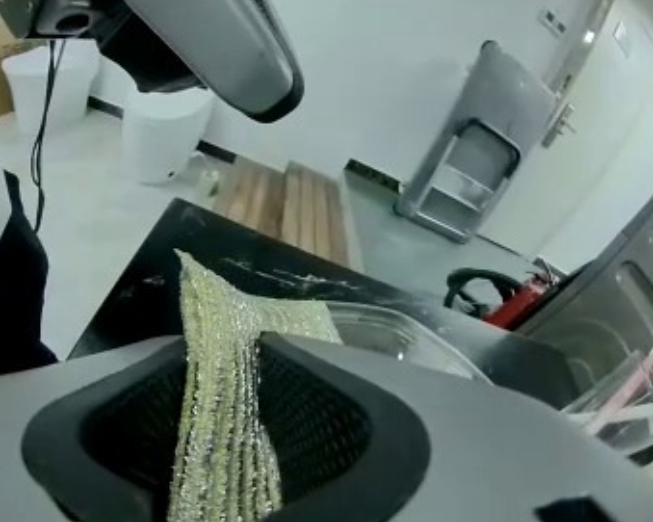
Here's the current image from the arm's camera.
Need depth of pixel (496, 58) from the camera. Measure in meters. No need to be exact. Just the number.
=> 1.3
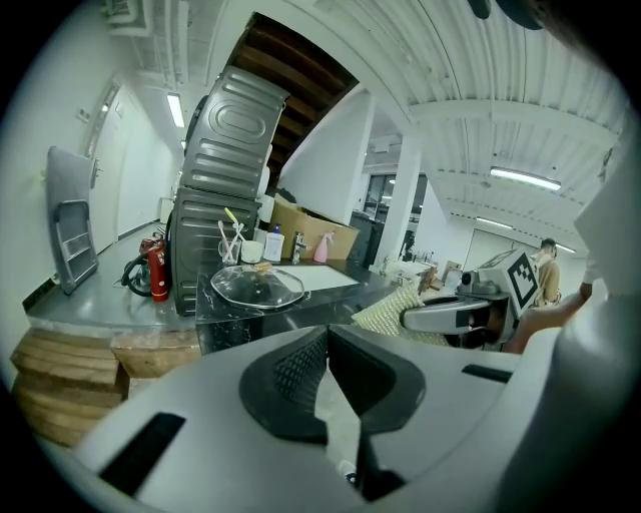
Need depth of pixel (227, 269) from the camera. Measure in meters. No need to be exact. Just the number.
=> 0.5
